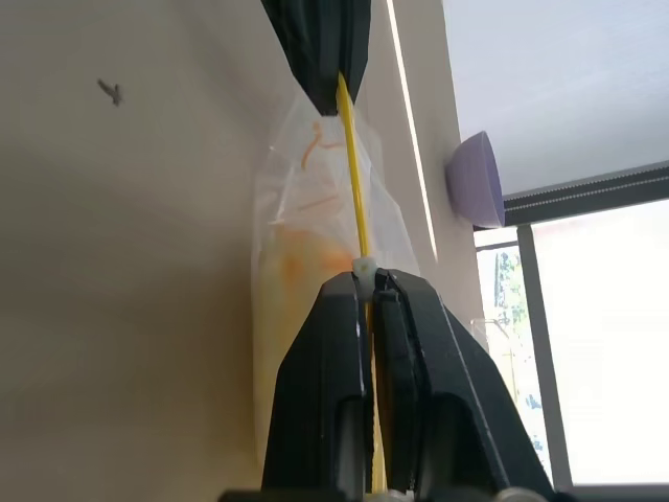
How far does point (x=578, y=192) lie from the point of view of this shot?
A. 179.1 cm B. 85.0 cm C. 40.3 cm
B
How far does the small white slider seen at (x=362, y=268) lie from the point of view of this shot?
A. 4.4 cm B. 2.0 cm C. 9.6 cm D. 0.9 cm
C
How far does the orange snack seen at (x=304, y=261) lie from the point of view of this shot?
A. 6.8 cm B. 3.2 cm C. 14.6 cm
C
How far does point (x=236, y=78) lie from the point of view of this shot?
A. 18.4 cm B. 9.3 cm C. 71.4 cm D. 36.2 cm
A
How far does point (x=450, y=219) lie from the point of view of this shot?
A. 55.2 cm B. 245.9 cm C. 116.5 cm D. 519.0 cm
A
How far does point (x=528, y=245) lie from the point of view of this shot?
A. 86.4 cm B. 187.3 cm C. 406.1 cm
A
